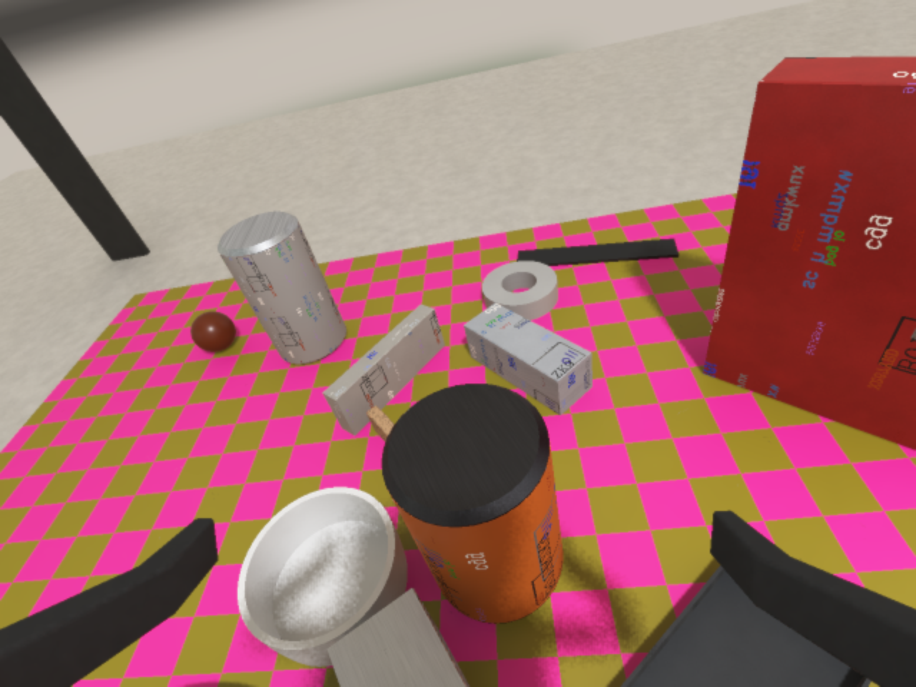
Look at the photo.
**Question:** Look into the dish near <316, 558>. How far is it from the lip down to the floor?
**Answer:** 3.1cm

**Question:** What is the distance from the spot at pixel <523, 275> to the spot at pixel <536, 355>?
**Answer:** 13.4cm

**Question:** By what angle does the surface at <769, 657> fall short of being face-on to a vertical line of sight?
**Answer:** 0°

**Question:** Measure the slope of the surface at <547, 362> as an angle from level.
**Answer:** 1°

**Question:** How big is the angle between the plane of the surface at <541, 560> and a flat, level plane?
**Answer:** 90°

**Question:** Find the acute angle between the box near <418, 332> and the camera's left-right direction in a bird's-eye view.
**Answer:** 53°

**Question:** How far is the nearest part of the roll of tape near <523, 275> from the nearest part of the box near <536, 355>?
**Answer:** 1.9cm

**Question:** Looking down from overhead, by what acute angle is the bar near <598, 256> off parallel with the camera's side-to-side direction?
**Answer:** 10°

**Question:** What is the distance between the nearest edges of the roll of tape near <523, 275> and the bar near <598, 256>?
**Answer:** 1.6cm

